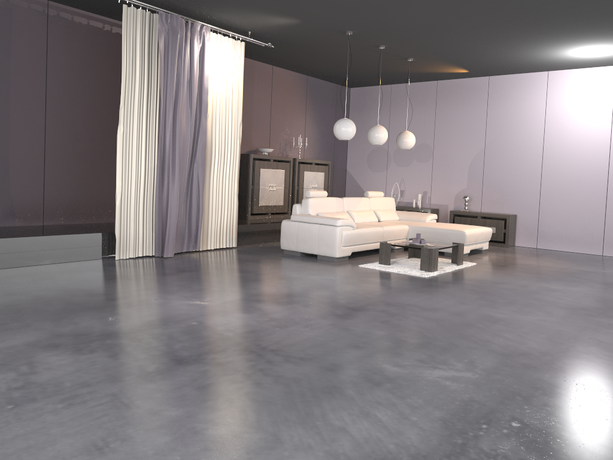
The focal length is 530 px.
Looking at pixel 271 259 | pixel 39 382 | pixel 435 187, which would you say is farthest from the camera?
pixel 435 187

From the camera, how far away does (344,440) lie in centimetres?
207

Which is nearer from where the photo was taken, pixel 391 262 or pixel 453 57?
pixel 391 262

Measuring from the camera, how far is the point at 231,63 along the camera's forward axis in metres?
7.14

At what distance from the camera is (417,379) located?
2751mm

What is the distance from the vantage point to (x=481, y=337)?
3567 millimetres

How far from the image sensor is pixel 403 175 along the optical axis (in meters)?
10.6

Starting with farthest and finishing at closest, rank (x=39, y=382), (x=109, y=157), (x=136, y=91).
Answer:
(x=109, y=157) > (x=136, y=91) > (x=39, y=382)

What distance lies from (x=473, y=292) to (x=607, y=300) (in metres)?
1.23

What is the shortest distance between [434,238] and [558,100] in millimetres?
3445

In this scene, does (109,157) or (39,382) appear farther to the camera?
(109,157)

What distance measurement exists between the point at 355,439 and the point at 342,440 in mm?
55

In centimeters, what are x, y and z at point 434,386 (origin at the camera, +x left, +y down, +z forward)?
(-64, 92, 267)

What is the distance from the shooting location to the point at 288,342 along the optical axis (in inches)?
129

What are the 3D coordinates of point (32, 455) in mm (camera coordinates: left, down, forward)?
(964, 883, 1862)

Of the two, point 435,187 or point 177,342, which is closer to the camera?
point 177,342

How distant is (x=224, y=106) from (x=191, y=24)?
1.13 meters

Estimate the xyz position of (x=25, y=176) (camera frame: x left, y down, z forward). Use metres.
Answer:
(3.32, -0.32, 6.27)

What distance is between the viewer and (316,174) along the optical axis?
9999 millimetres

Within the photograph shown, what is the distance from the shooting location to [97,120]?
22.8 ft

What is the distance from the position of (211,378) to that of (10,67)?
511cm

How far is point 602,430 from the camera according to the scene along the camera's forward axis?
2260 mm

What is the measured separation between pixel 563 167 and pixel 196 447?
331 inches
